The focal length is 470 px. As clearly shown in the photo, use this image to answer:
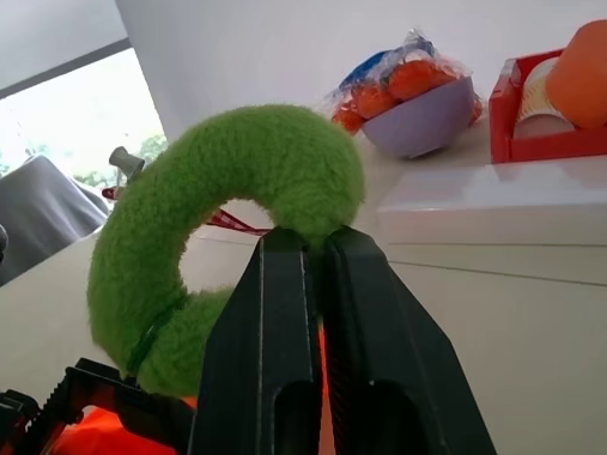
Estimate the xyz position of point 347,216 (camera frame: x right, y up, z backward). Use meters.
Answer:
(0.008, 0.002, -0.093)

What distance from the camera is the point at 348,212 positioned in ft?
0.30

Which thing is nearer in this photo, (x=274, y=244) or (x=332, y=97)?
(x=274, y=244)

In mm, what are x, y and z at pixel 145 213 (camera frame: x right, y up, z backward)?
(-34, 3, -101)

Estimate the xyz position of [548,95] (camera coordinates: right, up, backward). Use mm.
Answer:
(225, 122, -446)

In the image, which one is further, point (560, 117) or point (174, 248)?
point (560, 117)

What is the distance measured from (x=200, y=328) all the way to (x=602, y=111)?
427 millimetres

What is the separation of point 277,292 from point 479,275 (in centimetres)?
27.6

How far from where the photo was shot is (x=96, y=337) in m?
0.10

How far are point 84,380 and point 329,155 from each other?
145mm

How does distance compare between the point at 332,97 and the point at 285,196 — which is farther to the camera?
the point at 332,97

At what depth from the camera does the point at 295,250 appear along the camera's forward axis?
0.287 ft

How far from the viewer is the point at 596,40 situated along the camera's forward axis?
0.42 meters

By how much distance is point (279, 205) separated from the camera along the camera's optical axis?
0.313 ft

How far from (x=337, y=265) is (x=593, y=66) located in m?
0.43

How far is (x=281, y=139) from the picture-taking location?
96 millimetres

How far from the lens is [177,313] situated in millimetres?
105

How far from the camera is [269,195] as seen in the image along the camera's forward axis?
0.10 metres

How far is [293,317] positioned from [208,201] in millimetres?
45

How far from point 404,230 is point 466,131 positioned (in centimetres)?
24.5

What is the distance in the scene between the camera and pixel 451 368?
2.60 inches
